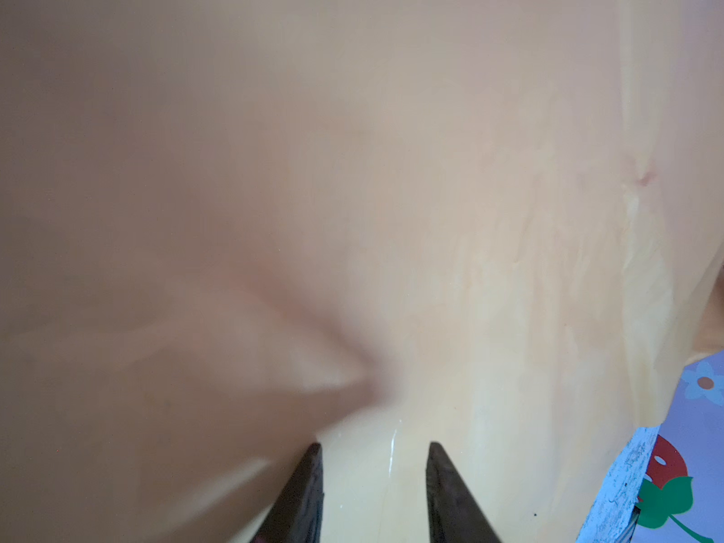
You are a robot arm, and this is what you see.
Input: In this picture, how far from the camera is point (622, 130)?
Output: 159 millimetres
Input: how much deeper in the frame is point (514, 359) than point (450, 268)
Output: 35 millimetres
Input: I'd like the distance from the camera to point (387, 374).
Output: 103 millimetres
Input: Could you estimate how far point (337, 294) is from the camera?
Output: 87 millimetres
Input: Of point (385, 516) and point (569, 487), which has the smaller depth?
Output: Point (385, 516)
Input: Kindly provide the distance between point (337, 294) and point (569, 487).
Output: 287 millimetres
